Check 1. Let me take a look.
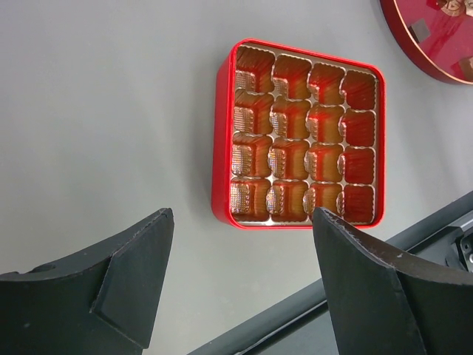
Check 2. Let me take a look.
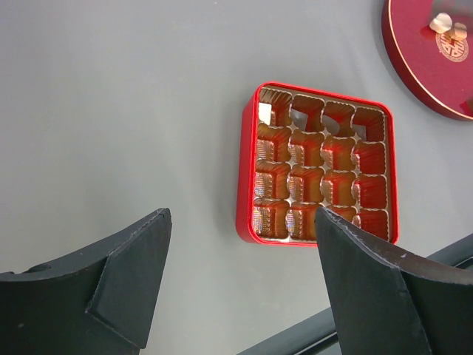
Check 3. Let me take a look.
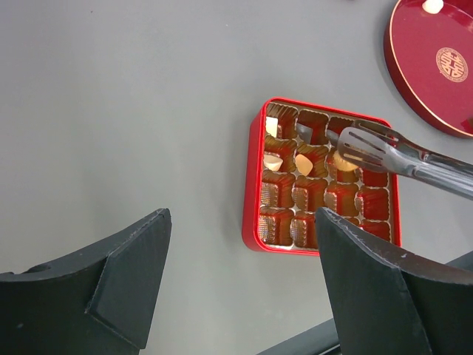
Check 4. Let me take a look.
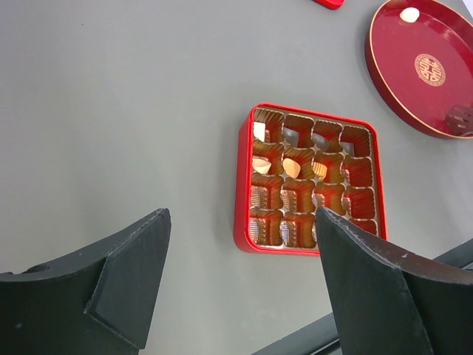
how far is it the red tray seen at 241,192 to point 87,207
about 18.0 centimetres
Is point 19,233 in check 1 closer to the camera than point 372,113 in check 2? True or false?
true
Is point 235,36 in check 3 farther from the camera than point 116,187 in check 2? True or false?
true
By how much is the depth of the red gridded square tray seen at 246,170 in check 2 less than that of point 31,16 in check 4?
4.9 centimetres
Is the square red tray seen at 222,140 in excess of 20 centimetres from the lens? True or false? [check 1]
true
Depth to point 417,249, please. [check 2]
about 40.9 centimetres
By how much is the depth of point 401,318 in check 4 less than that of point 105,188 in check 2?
25.0 centimetres
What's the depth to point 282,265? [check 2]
about 35.4 centimetres
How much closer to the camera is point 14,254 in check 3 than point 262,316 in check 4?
5.6 centimetres
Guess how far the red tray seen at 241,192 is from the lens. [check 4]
about 35.2 centimetres
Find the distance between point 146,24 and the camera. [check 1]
about 29.8 centimetres
